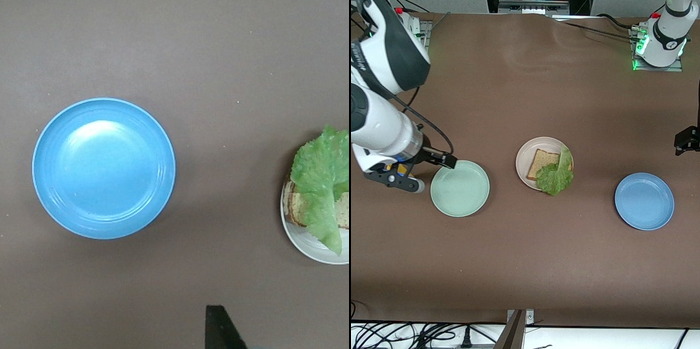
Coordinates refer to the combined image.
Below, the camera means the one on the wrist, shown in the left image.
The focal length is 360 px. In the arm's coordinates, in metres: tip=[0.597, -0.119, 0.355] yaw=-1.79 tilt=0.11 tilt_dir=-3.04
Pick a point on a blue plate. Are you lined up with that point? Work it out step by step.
Blue plate: pixel (105, 166)
Where the gripper would land: (108, 175)
Error right in the image ~ -0.005 m
Error up in the image ~ 0.012 m
Image right, in the arm's axes = (cos(yaw), sin(yaw)) = (cos(-1.79), sin(-1.79)) = (-0.217, -0.976)
Image up, in the arm's axes = (-sin(yaw), cos(yaw)) = (0.976, -0.217)
Move = error right * image right + error up * image up = -0.005 * (-0.217, -0.976) + 0.012 * (0.976, -0.217) = (0.013, 0.002) m
Target = tip + move = (0.597, -0.119) + (0.013, 0.002) = (0.610, -0.117) m
Distance to move = sqrt(0.013**2 + 0.002**2) = 0.013 m
Lined up (within 0.02 m)? 0.013 < 0.02, so yes
